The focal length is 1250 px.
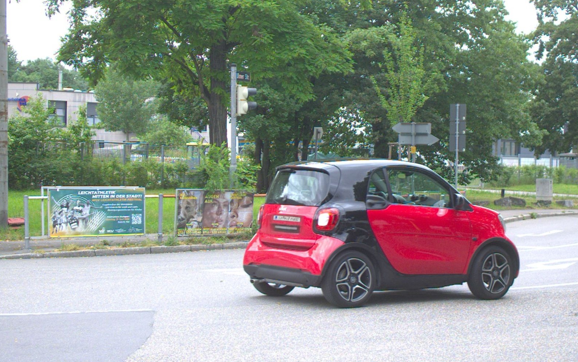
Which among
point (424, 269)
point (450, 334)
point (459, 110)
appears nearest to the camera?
point (450, 334)

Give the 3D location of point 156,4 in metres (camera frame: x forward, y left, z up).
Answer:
(28.49, 3.03, 3.98)

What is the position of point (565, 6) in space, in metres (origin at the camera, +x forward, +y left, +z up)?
(62.03, -13.67, 8.57)

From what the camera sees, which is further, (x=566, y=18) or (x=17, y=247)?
(x=566, y=18)

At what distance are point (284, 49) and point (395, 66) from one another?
737 inches

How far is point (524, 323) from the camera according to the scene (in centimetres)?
1180

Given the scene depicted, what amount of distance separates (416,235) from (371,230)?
1.79ft

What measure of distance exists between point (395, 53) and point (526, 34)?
1148cm

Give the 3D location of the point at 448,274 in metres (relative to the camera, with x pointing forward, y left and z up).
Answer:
(13.19, -1.68, -0.97)

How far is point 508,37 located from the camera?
49067mm

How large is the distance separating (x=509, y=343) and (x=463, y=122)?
34754 mm

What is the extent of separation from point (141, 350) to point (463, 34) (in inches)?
1608

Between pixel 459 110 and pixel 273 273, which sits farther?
pixel 459 110

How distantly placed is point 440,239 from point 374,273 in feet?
2.94

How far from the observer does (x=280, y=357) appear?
31.4 feet

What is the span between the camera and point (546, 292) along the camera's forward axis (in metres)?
14.8

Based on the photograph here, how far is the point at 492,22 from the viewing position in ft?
166

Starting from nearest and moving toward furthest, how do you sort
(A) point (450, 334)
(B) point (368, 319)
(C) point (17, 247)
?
1. (A) point (450, 334)
2. (B) point (368, 319)
3. (C) point (17, 247)

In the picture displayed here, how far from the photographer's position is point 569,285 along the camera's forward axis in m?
15.9

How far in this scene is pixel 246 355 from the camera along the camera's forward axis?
973 cm

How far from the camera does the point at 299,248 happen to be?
489 inches

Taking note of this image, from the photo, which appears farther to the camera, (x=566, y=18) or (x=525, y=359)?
(x=566, y=18)

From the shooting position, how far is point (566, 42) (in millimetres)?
60986
